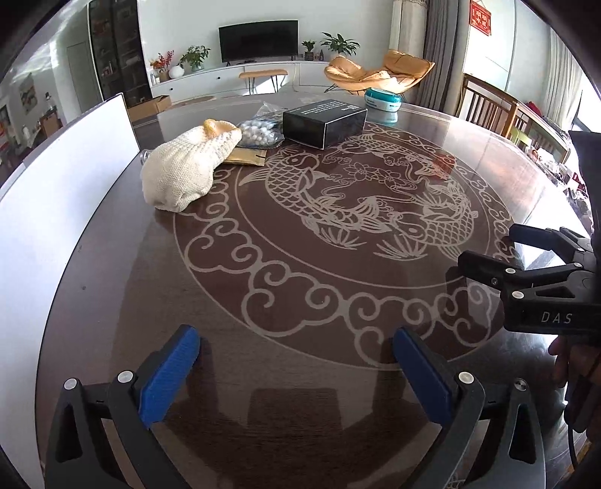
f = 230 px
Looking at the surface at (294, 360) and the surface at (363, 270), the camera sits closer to the surface at (294, 360).
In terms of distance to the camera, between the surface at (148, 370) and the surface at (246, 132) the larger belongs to the surface at (246, 132).
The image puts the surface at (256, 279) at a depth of 14 cm.
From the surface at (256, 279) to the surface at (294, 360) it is 5 cm.
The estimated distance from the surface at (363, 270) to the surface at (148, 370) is 13 cm.
